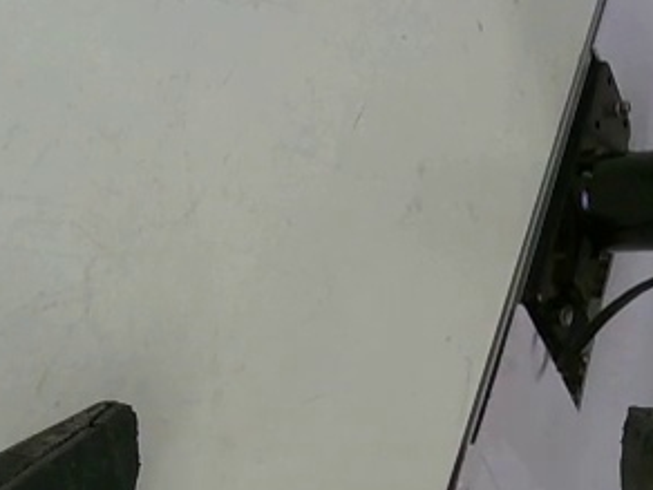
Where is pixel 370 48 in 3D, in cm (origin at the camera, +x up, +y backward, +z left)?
(8.1, -37.4, -1.9)

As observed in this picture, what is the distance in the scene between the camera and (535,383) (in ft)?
1.624

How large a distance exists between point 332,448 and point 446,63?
195 mm

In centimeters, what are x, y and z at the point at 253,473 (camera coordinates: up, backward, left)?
(-8.0, -30.4, 2.5)

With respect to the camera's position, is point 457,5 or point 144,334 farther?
point 457,5

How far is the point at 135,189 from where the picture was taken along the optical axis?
0.269m

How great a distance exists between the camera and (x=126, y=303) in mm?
264

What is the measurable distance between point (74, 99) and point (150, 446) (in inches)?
4.06

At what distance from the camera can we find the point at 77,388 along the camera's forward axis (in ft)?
0.815

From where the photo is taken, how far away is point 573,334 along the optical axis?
1.760ft

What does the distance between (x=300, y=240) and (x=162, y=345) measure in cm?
7.8

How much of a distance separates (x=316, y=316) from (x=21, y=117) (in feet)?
0.449

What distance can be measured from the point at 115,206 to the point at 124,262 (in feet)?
0.054

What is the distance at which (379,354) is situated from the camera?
14.53 inches

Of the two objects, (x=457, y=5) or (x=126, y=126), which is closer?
(x=126, y=126)

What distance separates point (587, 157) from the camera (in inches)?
21.25

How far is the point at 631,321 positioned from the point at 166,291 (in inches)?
18.45

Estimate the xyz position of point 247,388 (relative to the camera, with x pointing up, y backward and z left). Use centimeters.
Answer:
(-5.0, -30.4, 2.7)

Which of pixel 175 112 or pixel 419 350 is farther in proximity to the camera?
pixel 419 350

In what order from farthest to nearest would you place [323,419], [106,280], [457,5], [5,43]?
[457,5]
[323,419]
[106,280]
[5,43]

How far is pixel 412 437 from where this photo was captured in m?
0.388

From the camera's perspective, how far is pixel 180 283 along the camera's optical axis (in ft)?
0.923

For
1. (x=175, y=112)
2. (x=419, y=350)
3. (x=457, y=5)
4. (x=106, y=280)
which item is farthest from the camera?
(x=457, y=5)
